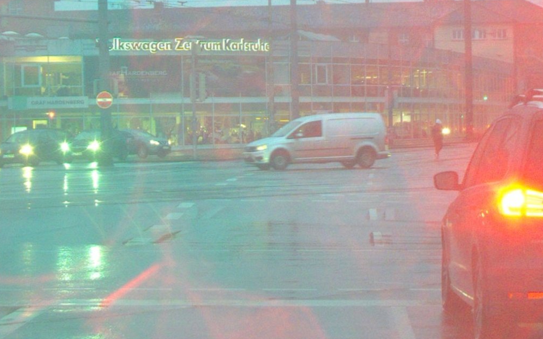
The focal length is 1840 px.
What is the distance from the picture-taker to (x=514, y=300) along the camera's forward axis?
11.8 m

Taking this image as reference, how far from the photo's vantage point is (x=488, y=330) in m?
11.8

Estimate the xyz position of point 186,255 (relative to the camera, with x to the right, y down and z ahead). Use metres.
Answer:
(-3.12, 3.14, 67.59)

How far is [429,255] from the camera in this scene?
39.2 ft

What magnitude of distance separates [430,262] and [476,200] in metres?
0.50

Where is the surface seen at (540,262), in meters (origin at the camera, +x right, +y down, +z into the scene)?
(1.72, 0.59, 11.83)

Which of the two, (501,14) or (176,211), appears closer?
(501,14)

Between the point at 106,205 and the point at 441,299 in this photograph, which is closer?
the point at 441,299

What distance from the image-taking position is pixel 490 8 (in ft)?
66.9

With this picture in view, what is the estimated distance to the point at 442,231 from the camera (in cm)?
1192

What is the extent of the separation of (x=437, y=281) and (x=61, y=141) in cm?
5591

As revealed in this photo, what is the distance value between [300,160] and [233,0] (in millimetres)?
9817

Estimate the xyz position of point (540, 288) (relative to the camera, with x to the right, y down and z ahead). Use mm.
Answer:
(1716, 759, 11804)

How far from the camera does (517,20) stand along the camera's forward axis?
2032 cm

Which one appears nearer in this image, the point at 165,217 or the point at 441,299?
the point at 441,299

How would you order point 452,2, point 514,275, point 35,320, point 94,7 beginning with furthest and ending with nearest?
point 94,7 > point 452,2 > point 35,320 > point 514,275

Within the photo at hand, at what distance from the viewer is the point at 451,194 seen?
11.9m

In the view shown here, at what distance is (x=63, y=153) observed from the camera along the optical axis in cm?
6732

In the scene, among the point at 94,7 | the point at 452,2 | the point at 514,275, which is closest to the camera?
the point at 514,275

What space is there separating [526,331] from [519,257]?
494mm

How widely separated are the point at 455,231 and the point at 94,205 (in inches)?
2211

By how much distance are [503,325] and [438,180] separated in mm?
1009

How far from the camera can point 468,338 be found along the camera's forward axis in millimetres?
11925
